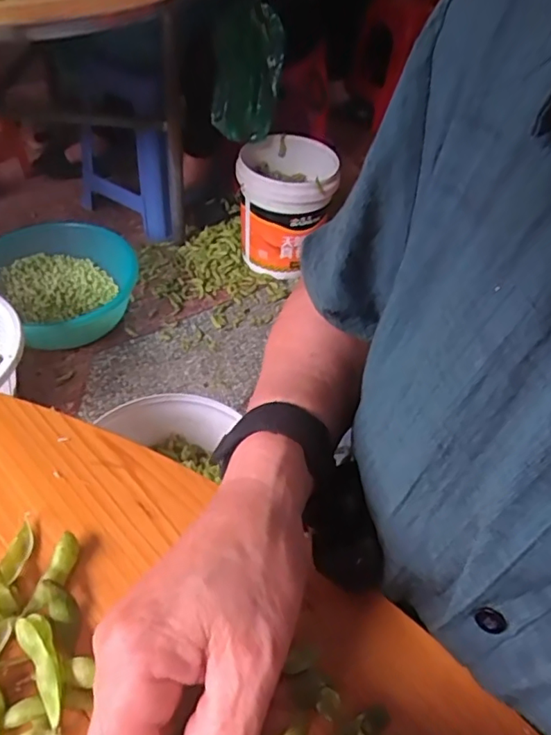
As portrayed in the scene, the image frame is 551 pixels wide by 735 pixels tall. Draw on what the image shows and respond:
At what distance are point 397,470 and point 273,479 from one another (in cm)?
5.8

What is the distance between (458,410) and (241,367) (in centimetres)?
122.3

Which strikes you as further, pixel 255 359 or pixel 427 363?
pixel 255 359

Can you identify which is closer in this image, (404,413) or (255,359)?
(404,413)

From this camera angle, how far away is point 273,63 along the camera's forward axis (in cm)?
170.3

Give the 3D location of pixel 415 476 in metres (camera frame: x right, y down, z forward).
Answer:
(0.062, 0.048, 0.240)

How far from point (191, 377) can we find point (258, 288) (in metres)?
0.438

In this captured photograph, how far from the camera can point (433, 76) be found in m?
0.239

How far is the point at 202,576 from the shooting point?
19.7 cm

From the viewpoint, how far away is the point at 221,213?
6.547 feet

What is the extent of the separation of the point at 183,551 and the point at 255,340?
1.311 m

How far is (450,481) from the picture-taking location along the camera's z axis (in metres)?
0.235

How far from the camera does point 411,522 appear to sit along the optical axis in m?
0.248

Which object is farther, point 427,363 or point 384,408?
point 384,408

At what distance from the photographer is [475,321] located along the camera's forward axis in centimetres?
21.5

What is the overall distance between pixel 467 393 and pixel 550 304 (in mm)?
46

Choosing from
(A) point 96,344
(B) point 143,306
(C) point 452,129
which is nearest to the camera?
(C) point 452,129

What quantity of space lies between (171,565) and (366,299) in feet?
0.576

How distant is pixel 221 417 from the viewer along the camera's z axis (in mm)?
915

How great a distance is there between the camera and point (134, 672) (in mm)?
181

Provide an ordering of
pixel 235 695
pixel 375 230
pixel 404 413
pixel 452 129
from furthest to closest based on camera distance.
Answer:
pixel 375 230 → pixel 404 413 → pixel 452 129 → pixel 235 695

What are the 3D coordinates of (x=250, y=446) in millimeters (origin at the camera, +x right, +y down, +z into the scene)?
(-12, 37, 257)

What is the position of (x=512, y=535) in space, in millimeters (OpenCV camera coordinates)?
(94, 66, 216)
